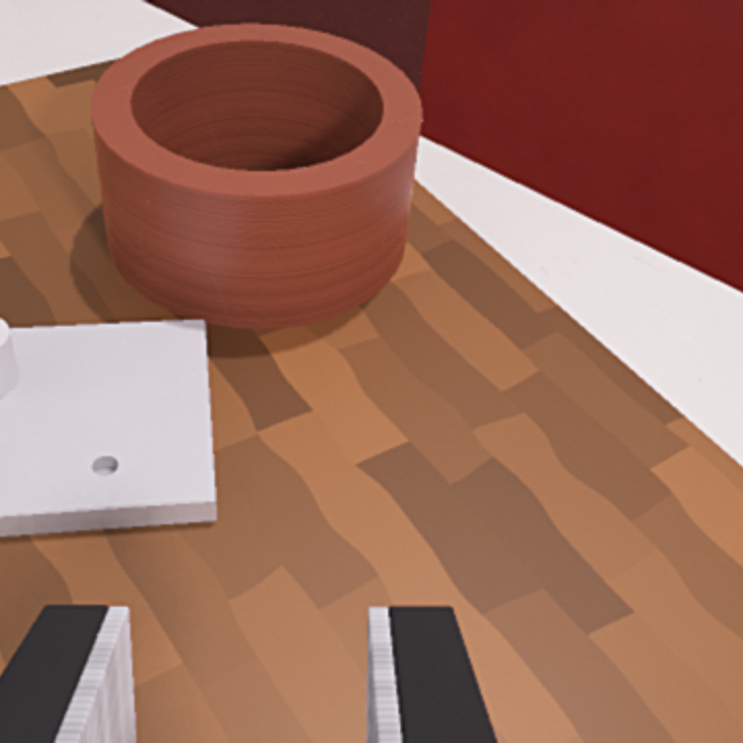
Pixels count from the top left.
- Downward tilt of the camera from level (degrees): 44 degrees
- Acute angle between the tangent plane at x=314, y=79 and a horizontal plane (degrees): 90 degrees
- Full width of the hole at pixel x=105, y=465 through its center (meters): 0.007m
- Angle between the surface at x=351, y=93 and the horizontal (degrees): 90 degrees
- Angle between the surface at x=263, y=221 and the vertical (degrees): 0 degrees
